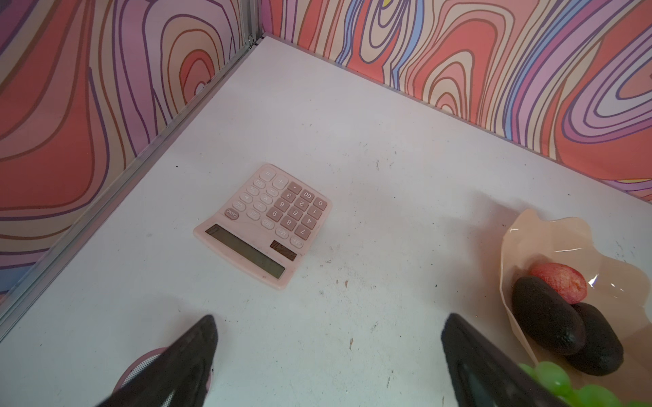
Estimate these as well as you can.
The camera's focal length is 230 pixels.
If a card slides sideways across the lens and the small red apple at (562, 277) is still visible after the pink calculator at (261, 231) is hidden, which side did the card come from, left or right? left
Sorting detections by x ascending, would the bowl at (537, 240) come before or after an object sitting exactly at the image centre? after
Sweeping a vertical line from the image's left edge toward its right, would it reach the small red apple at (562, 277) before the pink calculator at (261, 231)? no
